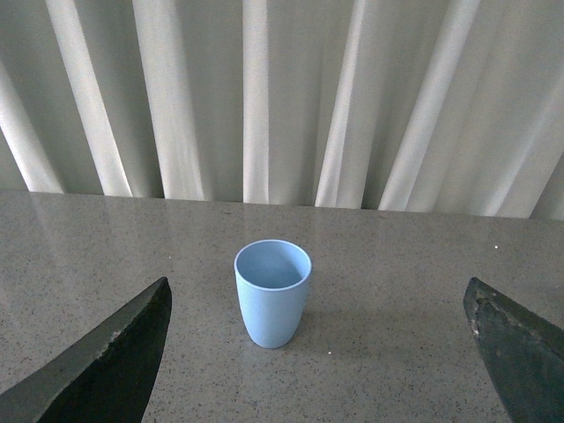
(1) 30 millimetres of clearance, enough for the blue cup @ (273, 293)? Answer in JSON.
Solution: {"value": false}
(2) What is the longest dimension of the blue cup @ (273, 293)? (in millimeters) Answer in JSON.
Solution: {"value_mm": 120}
